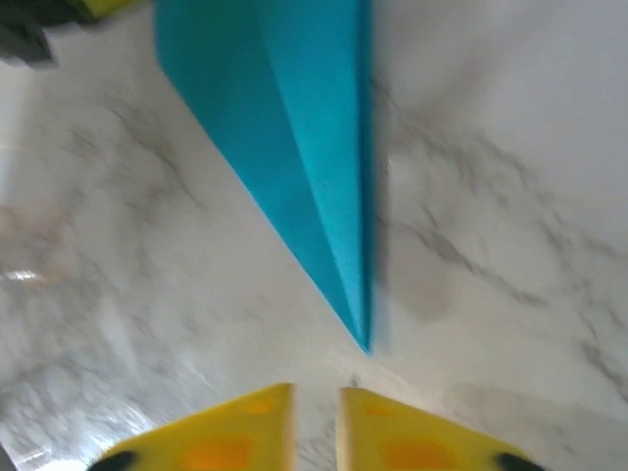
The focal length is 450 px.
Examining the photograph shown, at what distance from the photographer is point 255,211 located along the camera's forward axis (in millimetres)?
145

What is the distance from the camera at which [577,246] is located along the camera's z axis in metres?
0.090

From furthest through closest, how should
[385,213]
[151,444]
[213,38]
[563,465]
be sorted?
[213,38]
[385,213]
[563,465]
[151,444]

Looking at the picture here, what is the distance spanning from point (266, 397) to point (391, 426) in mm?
24

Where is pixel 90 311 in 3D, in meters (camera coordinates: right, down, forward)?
(-0.108, 0.036, 0.215)

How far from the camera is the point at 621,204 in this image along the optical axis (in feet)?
0.278

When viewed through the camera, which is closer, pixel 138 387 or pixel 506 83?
pixel 506 83

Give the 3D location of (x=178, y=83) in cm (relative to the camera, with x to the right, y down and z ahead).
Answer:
(-5.1, -5.7, 16.7)

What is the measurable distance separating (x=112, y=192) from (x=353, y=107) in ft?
0.426

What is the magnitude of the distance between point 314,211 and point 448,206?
39mm

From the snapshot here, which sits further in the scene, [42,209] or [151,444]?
[42,209]

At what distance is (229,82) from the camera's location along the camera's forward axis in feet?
0.492

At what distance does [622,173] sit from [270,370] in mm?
109

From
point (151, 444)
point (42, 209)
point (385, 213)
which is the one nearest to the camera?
point (151, 444)

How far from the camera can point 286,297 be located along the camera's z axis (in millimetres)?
138

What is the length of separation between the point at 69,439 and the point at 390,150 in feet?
0.758

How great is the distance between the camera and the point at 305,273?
13.3 centimetres

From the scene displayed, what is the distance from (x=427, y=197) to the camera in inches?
4.29

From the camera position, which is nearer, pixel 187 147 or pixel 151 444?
pixel 151 444

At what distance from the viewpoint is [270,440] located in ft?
0.222

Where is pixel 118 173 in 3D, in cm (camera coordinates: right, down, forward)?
(-8.5, -2.7, 19.5)

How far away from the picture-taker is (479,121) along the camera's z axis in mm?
101

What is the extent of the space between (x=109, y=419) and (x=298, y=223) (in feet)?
0.485
